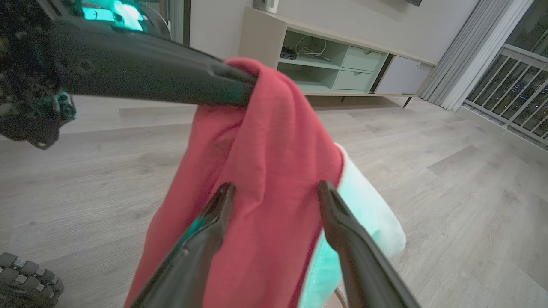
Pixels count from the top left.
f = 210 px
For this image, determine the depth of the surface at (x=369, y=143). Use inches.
The depth is 58.4 in.
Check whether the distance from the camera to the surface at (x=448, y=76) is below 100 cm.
No
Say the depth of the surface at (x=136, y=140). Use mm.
Its depth is about 919 mm.
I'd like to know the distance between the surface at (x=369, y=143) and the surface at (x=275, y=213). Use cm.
Roughly 151.0 cm in a straight line.
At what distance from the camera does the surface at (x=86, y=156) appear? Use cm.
I'd estimate 78.2 cm.
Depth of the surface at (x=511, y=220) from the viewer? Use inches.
About 47.5 in from the camera.
